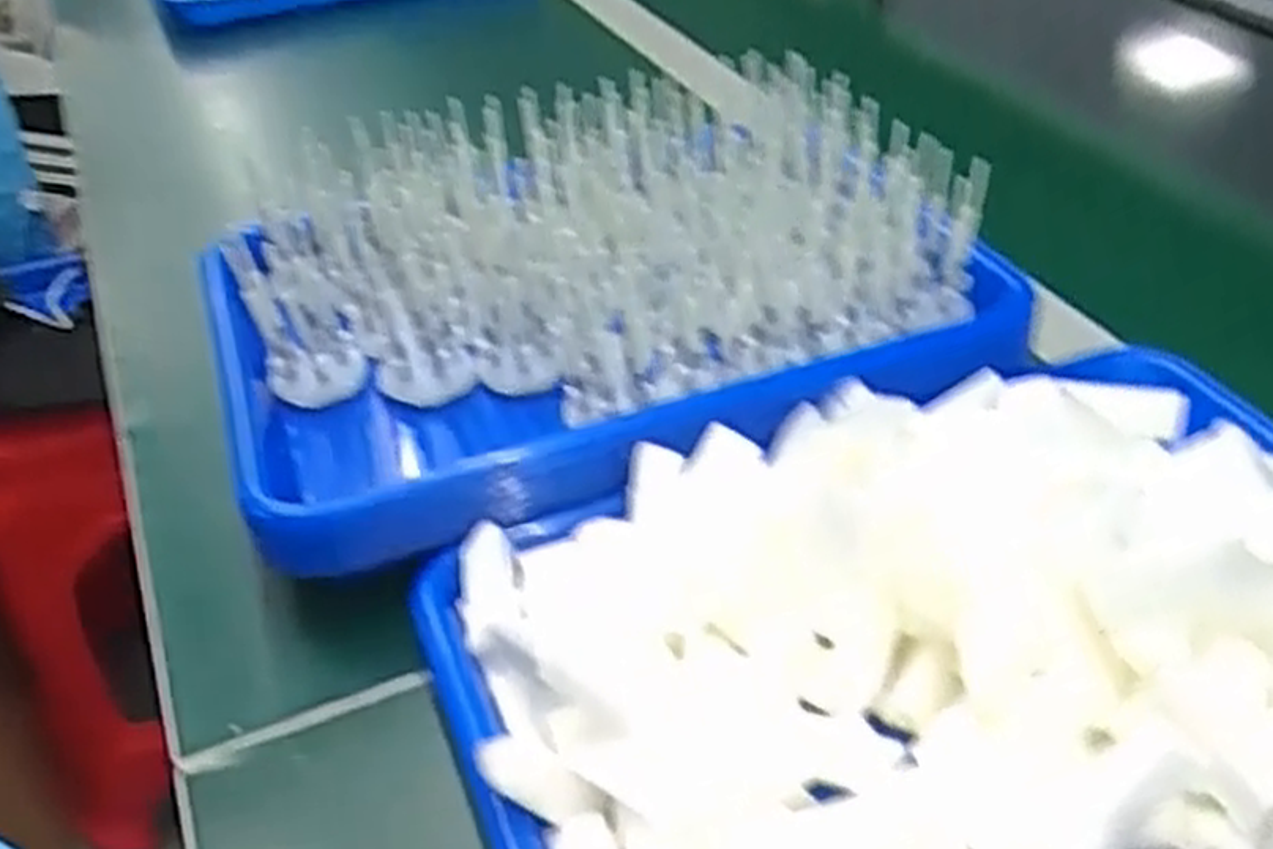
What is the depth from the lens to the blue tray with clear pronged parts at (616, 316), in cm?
54.1
